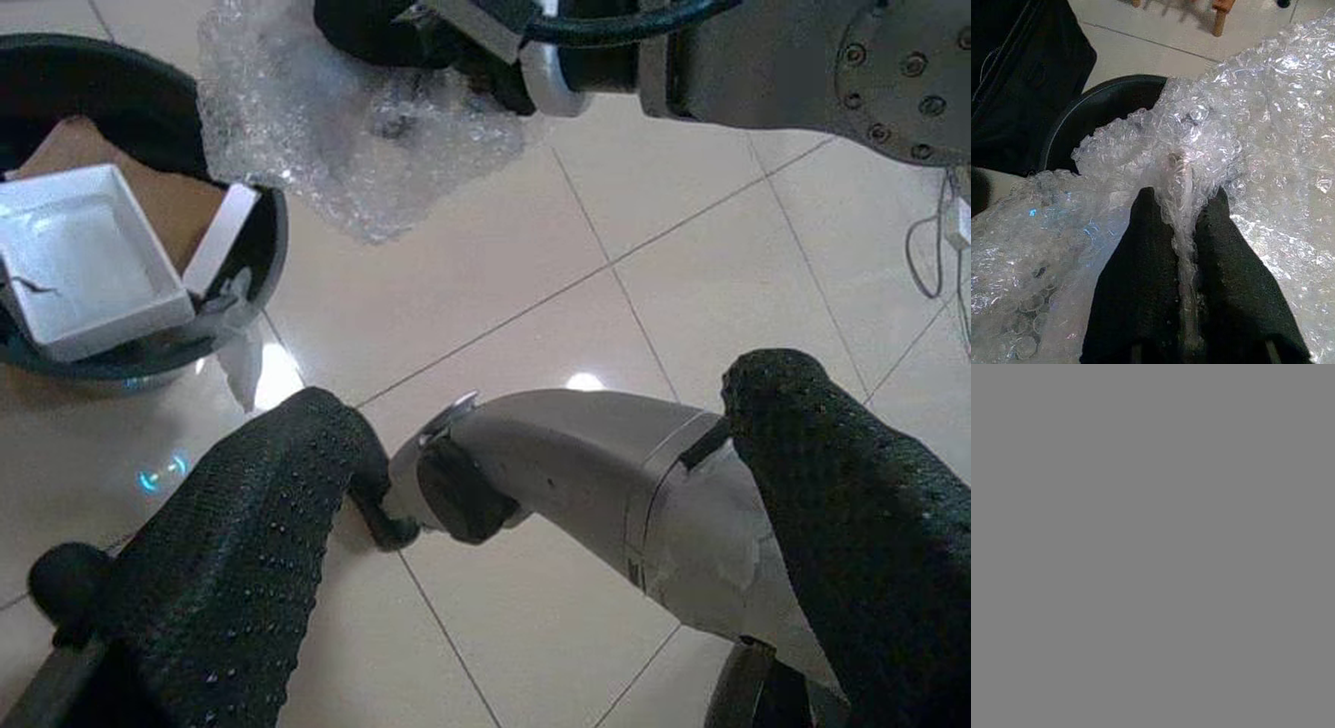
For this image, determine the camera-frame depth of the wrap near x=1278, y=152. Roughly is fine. 12 cm.
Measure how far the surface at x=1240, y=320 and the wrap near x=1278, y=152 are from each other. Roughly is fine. 8 cm.
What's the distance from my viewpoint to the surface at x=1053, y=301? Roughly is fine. 11 cm.
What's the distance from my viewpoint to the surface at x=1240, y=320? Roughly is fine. 5 cm.
